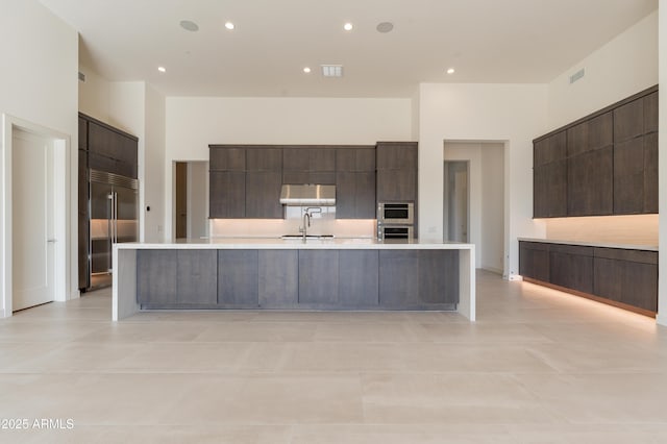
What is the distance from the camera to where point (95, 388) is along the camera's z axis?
7.23 feet

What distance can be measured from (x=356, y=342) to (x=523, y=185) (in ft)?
17.7

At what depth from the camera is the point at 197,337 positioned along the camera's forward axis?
3.23 meters

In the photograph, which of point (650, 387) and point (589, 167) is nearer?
point (650, 387)

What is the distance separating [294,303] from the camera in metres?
4.14

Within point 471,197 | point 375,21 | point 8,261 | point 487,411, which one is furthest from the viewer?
point 471,197

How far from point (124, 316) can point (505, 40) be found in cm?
628

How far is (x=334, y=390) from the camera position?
7.20 feet

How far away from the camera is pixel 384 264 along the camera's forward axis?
4.13m

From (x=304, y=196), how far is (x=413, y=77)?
301 centimetres

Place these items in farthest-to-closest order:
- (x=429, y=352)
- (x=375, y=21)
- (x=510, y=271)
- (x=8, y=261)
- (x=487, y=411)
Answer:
(x=510, y=271) > (x=375, y=21) > (x=8, y=261) > (x=429, y=352) > (x=487, y=411)

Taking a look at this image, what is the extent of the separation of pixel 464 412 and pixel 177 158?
7305 millimetres

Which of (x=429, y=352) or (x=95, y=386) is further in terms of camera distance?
(x=429, y=352)

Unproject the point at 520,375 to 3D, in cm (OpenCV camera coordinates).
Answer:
(128, 105, 241)

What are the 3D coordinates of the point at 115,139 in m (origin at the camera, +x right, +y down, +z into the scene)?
(-3.73, -1.42, 6.00)

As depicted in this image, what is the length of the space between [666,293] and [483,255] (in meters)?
4.73

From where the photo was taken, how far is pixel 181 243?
3.91 meters

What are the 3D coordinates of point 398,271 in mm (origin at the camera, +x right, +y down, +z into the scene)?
(767, 583, 4129)

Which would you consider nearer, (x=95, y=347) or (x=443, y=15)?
(x=95, y=347)

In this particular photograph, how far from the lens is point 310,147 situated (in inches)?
279

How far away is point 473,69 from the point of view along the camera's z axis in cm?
616

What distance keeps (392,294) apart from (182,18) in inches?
176

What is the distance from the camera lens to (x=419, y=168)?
6.77 meters
